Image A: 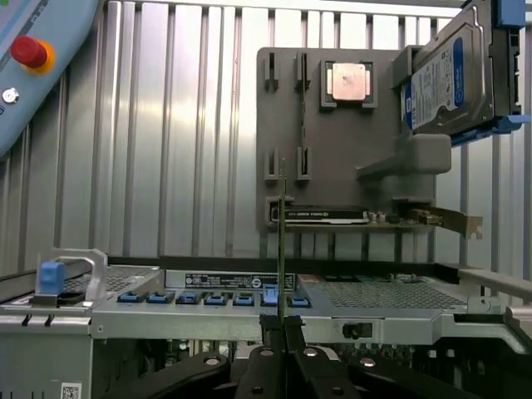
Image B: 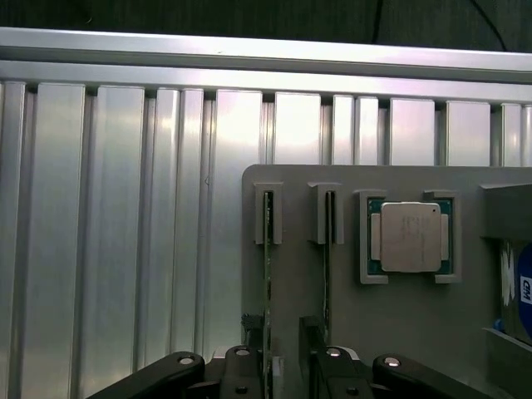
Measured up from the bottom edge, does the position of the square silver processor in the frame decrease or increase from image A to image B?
decrease
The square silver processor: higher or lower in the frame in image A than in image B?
higher
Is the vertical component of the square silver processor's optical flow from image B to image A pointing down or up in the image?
up
